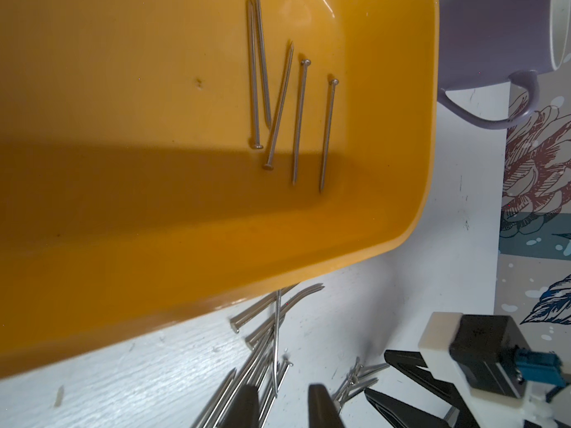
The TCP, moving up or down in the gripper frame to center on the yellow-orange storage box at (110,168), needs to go 6.0 cm up.
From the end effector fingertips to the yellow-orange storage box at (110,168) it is 10.9 cm.
